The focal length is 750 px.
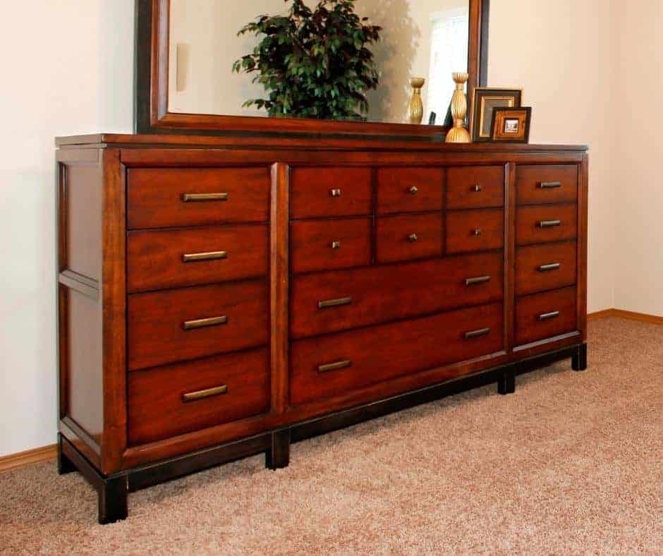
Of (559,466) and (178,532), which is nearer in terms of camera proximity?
(178,532)

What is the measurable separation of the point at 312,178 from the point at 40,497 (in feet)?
4.01

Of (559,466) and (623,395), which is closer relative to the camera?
(559,466)

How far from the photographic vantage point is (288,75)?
2.67 metres

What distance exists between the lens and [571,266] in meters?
3.33

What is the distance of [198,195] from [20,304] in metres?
0.70

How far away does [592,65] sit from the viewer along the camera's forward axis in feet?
14.2

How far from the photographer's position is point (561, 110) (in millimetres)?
4164

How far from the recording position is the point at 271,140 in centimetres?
220

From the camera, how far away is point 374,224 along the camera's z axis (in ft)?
8.25

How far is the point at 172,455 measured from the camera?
2.09 meters

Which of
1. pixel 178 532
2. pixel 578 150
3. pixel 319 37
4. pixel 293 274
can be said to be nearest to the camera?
pixel 178 532

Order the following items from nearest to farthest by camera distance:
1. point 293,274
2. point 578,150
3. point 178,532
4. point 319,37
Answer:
point 178,532 < point 293,274 < point 319,37 < point 578,150

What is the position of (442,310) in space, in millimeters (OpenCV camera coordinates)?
(409, 121, 2770)

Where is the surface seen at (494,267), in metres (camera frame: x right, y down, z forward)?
(0.64, -0.04, 2.95)

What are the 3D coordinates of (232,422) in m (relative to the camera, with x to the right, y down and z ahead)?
(-0.29, 0.43, 2.22)

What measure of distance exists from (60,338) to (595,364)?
2426 millimetres

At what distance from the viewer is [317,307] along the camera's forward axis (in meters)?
2.38

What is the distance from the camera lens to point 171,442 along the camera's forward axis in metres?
2.09

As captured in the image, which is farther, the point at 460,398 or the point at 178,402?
the point at 460,398

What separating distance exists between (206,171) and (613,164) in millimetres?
3219

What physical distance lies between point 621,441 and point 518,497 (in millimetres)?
631

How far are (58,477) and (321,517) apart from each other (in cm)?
85
